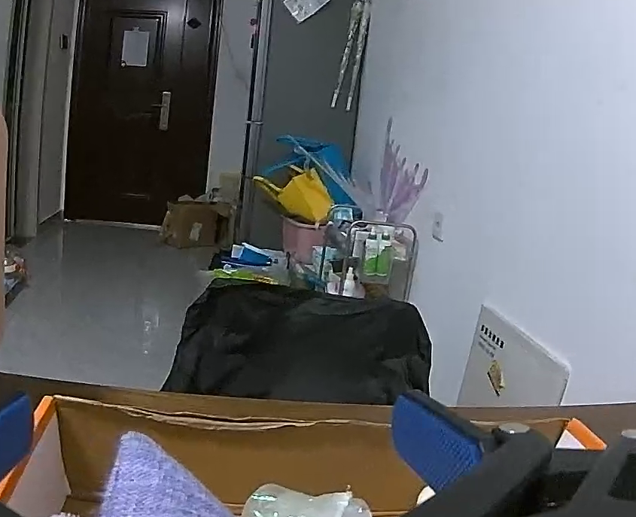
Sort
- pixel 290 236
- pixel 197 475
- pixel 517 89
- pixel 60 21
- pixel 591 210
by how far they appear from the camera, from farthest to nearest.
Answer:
pixel 60 21 → pixel 290 236 → pixel 517 89 → pixel 591 210 → pixel 197 475

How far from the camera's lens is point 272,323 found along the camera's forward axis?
113.8 centimetres

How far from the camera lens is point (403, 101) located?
86.97 inches

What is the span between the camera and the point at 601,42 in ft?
3.29

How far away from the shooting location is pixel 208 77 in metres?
4.39

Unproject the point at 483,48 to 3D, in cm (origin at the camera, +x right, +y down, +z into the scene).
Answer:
(50.8, -60.9, 153.9)

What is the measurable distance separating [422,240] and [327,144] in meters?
0.89

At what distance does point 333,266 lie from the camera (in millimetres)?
2160

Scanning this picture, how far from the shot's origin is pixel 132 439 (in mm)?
190

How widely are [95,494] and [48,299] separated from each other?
104.08 inches

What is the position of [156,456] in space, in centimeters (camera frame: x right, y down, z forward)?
(-5.5, 7.0, 18.4)

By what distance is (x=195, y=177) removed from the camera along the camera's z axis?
180.26 inches

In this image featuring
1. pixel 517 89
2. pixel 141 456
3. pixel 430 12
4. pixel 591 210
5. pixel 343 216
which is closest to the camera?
pixel 141 456

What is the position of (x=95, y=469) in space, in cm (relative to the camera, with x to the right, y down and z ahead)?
(-12.3, 12.2, 28.7)

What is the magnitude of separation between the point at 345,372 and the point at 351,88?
2.07m

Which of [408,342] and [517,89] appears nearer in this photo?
[408,342]

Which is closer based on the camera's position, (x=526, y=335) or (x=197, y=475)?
(x=197, y=475)

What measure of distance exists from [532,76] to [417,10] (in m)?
0.94

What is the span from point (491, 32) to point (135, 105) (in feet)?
11.54

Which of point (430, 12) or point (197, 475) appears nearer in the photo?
point (197, 475)

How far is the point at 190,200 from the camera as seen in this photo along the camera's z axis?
4201 millimetres

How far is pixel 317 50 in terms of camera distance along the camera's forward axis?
2.78 m

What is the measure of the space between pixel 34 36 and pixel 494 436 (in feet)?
13.35
